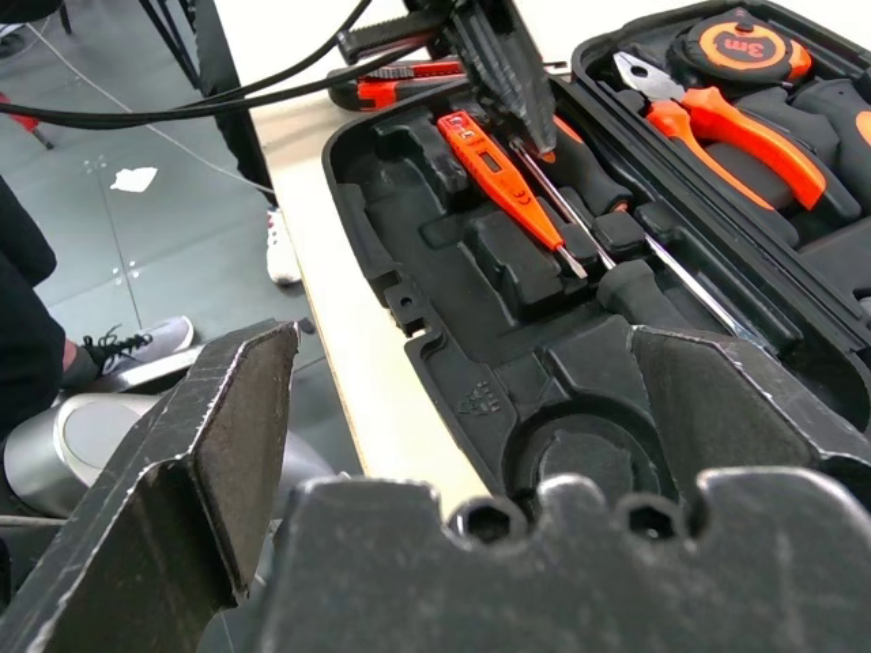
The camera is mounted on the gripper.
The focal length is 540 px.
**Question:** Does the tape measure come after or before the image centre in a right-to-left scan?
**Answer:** before

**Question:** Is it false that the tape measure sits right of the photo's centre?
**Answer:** no

